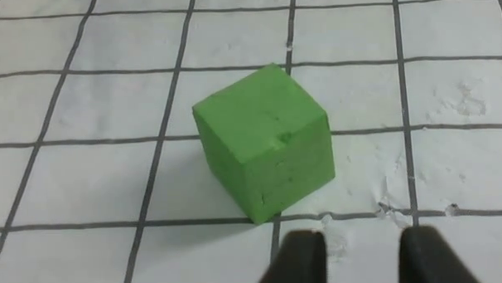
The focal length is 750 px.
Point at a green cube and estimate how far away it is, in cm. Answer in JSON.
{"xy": [259, 119], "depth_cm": 25.3}
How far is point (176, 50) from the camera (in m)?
0.340
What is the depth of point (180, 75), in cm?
32.7
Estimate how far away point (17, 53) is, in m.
0.344
